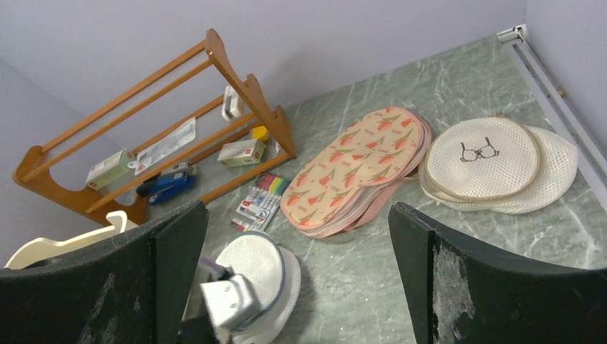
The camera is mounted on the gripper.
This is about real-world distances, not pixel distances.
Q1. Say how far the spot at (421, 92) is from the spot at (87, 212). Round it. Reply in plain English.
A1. Somewhere around 0.80 m.

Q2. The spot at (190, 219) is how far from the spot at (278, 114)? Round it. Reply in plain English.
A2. Around 0.69 m.

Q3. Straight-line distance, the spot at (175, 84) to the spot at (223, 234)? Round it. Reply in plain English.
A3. Around 0.33 m, point to point.

